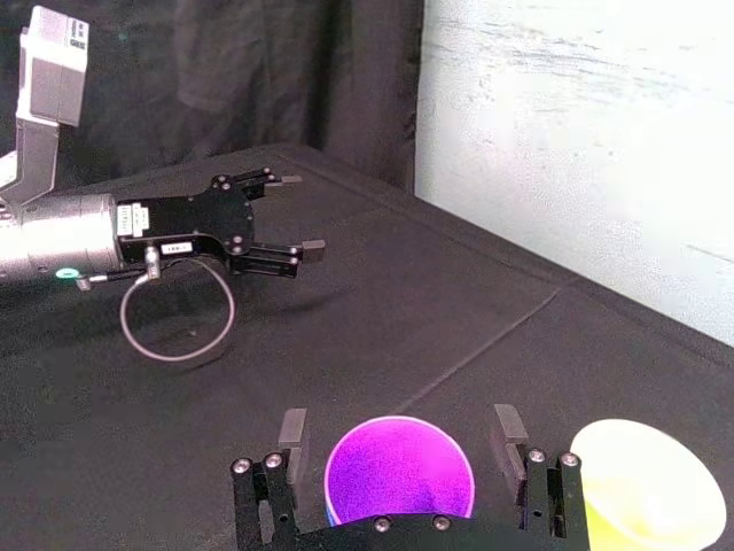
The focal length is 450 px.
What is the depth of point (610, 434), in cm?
23.1
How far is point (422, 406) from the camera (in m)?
0.34
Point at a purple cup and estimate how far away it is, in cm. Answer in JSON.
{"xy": [400, 471], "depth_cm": 23.4}
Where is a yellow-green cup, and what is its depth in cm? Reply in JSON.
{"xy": [648, 488], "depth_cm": 23.3}
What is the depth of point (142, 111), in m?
0.68
